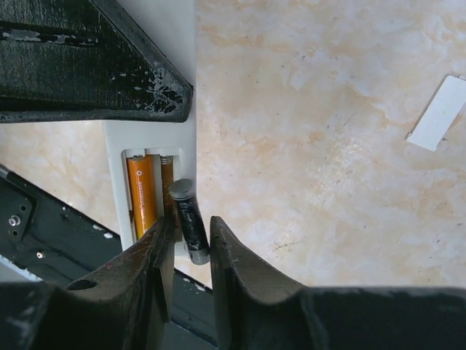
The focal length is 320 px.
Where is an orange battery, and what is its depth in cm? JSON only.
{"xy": [139, 163], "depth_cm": 12.5}
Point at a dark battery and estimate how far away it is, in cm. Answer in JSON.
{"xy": [181, 187], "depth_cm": 13.0}
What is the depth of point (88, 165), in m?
0.360
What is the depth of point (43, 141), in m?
0.363
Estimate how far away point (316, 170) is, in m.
0.309
